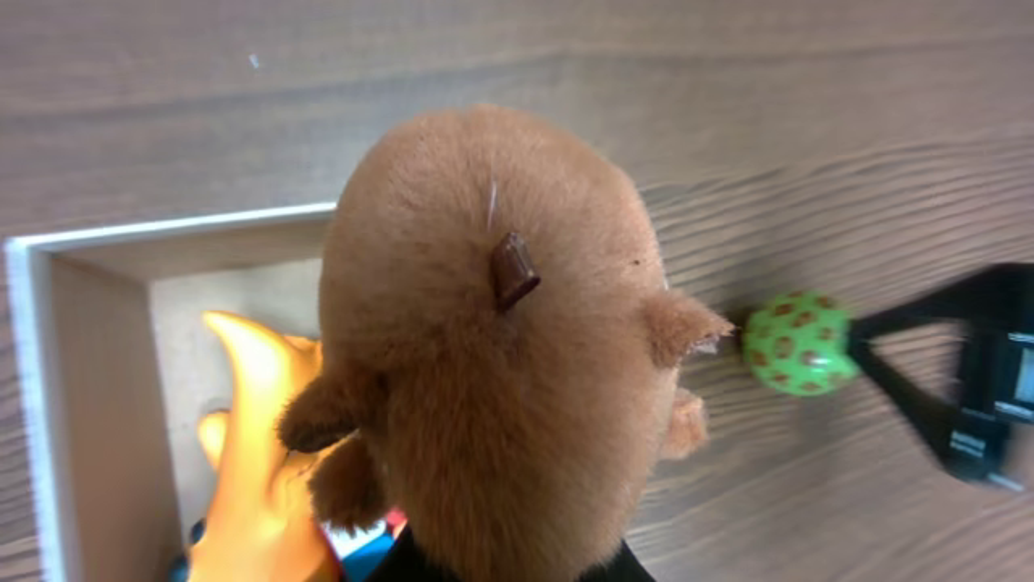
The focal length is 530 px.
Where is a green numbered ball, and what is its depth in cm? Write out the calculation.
Location: (795, 333)
Opposite edges: (790, 294), (805, 395)
Size in the image = sqrt((805 - 790)^2 + (395 - 294)^2) = 102 px
Real size: about 6.3 cm
Depth = focal length * real size / size in the image = 530 * 6.3 / 102 = 32.7 cm
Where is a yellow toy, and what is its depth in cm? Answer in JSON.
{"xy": [264, 542], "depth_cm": 22.0}
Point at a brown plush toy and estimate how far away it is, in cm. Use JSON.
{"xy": [511, 332], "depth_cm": 7.2}
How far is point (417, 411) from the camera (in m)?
0.069
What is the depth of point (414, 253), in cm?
7.5
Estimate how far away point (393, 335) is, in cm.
7.3
